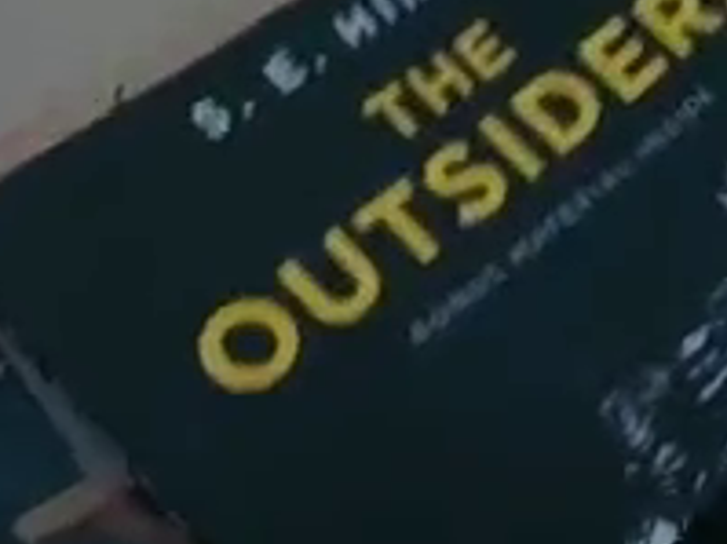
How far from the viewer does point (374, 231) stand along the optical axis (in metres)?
0.184

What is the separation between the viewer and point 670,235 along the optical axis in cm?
18.0

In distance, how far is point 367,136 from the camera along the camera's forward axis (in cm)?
19.1

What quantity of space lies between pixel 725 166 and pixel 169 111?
8.6cm

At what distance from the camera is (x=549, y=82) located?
0.629 feet

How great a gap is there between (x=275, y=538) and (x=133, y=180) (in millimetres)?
59

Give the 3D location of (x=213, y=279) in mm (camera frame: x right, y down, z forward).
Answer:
(-20, 1, 183)

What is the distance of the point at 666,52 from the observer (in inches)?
7.54

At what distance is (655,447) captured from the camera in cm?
16.7

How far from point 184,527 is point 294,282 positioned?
0.122ft

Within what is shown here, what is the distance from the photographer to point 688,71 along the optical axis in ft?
0.622

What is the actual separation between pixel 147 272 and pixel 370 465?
0.044 metres

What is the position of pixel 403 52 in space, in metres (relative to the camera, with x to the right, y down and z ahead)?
(0.007, -0.035, 0.196)

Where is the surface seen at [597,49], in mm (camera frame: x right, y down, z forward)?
(38, -37, 193)

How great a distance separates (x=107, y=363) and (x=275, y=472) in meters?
0.029

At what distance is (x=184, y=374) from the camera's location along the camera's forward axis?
0.584 feet

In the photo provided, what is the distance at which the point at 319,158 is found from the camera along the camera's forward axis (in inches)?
7.48

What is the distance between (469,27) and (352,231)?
41 mm
